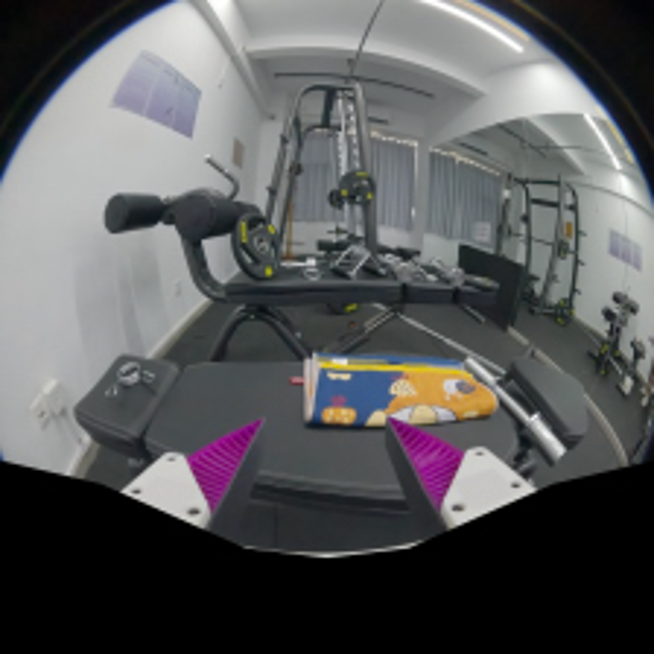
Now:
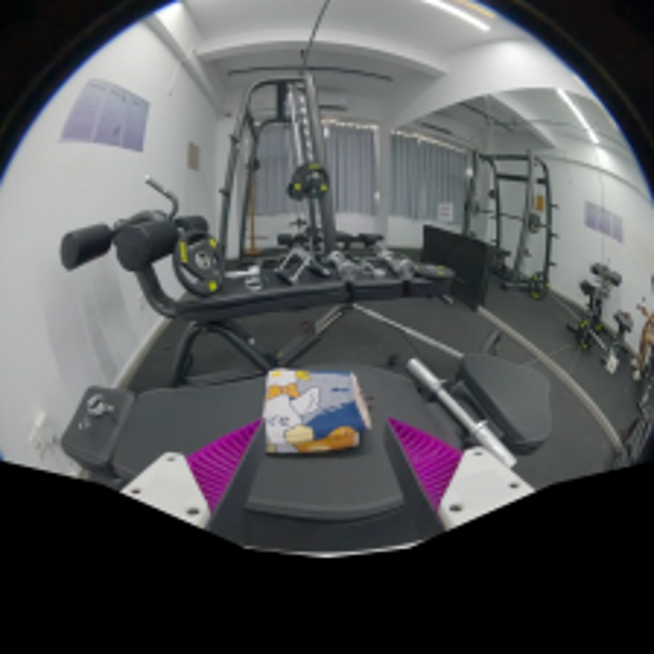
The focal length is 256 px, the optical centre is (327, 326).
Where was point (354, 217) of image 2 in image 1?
[390, 231]
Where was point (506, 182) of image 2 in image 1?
[538, 207]
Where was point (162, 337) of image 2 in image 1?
[193, 326]
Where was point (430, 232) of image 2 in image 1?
[466, 250]
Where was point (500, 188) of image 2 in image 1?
[532, 212]
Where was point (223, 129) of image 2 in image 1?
[267, 131]
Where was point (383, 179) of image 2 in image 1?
[421, 196]
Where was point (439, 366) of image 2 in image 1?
hidden
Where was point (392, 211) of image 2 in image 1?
[428, 229]
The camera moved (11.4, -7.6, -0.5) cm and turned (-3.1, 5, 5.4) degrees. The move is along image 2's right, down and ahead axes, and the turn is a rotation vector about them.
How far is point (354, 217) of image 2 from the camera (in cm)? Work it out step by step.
In image 1: (390, 231)
Lens distortion: too large to triangulate
Depth ≈ 471.9 cm
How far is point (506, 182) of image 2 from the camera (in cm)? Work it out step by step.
In image 1: (538, 207)
Lens distortion: too large to triangulate
Depth ≈ 371.7 cm
